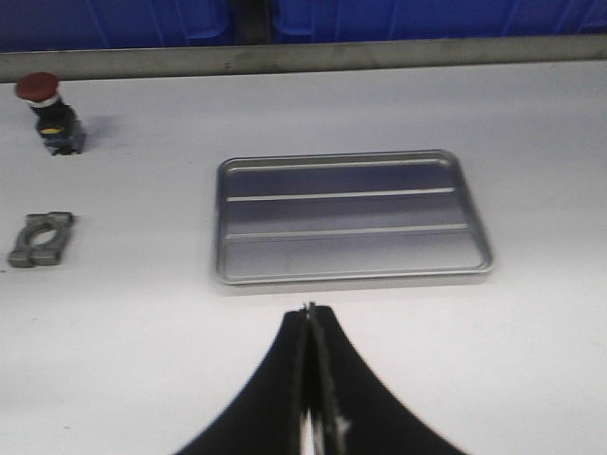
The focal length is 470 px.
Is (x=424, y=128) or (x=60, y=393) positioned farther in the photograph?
(x=424, y=128)

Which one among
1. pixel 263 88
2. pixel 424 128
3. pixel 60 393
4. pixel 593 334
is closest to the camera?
pixel 60 393

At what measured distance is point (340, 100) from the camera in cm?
53.7

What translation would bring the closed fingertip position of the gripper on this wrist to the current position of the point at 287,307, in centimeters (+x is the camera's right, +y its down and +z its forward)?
(-1.3, 4.1, 25.6)

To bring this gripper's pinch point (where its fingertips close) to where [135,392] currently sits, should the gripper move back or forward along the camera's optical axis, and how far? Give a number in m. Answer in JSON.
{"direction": "forward", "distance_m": 0.215}

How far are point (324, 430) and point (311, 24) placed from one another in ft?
1.750

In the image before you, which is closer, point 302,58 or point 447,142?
point 447,142

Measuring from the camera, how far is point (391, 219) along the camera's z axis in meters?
0.424

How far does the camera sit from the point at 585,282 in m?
0.388

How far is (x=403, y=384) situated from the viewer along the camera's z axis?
13.17 inches

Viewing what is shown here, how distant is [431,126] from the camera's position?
508mm

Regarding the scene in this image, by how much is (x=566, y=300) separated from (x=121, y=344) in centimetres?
34.9

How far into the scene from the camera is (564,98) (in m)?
0.535

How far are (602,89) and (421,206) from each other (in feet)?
0.971

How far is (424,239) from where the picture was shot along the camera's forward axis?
0.411 meters

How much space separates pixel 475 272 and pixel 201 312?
224mm

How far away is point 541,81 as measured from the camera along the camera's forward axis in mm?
555

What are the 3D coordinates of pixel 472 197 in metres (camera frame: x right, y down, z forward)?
(0.158, -0.018, 0.431)

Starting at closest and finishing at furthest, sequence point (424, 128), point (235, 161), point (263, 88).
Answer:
point (235, 161) < point (424, 128) < point (263, 88)

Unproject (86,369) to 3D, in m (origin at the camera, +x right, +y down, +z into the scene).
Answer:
(-0.156, 0.111, 0.343)

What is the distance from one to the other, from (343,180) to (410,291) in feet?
0.425

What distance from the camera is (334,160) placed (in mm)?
468

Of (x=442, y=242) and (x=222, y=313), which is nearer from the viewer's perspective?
(x=222, y=313)

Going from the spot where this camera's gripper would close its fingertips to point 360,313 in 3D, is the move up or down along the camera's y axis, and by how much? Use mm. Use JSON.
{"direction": "down", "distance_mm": 44}

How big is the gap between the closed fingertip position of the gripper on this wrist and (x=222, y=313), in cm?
26.5

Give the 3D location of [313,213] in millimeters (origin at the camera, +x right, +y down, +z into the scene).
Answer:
(12, -3, 429)

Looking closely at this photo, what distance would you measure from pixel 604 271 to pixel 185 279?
0.350m
